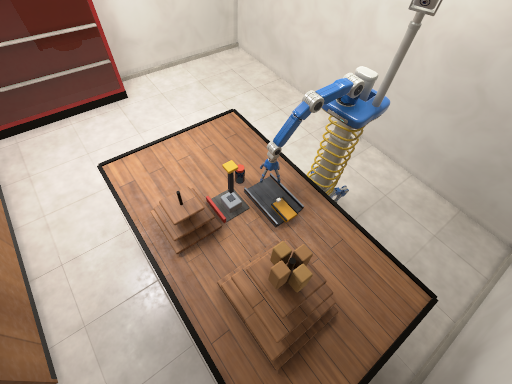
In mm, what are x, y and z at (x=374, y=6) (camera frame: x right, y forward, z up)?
(1169, 2671, 1830)

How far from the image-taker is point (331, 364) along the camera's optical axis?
1.34 metres

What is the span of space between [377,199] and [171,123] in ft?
8.71

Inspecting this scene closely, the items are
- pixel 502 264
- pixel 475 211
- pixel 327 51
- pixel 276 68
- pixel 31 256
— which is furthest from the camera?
pixel 276 68

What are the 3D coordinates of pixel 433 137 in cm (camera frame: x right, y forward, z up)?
(184.0, 280.5, 56.5)

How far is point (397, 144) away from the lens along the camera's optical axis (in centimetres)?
317.5

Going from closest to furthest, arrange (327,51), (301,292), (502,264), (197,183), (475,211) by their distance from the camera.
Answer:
(301,292) < (197,183) < (502,264) < (475,211) < (327,51)

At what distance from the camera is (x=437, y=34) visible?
2.37 metres

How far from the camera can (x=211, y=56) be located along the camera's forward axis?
4.51 metres

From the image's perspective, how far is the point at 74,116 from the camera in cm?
345.3

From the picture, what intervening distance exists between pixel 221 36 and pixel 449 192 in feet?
13.19

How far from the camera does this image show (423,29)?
2431 millimetres

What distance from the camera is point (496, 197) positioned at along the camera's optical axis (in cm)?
259.3

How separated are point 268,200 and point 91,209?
6.216 feet

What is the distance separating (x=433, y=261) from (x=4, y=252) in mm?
3695

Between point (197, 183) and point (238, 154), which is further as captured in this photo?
point (238, 154)

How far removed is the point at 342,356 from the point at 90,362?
1770mm

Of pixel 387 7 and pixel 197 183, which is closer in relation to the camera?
pixel 197 183

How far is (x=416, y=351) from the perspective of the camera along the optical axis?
2110 mm

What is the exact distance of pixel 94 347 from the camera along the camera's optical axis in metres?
2.00

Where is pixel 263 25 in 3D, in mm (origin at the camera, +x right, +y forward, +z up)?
(112, 4033, 2481)

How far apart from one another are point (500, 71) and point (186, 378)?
10.965ft

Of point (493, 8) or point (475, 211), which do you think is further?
point (475, 211)
